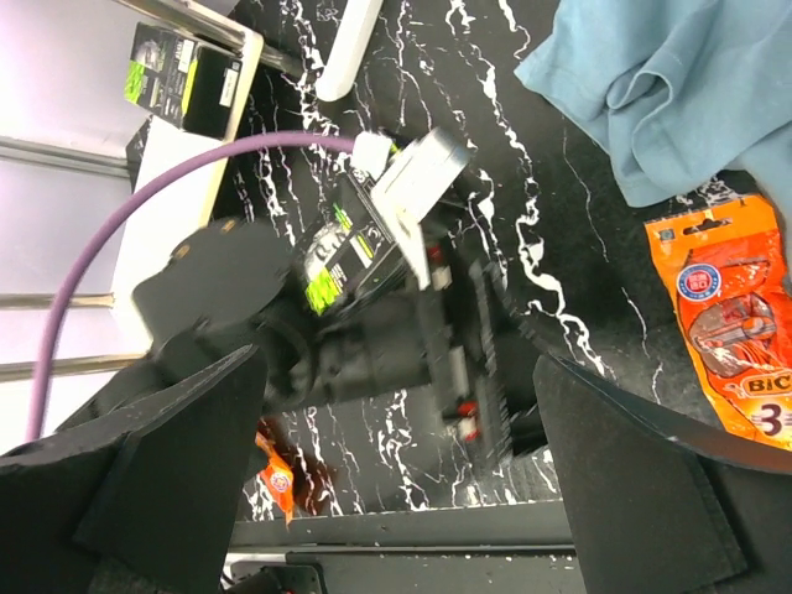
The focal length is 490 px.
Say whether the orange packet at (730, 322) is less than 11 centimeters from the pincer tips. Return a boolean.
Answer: False
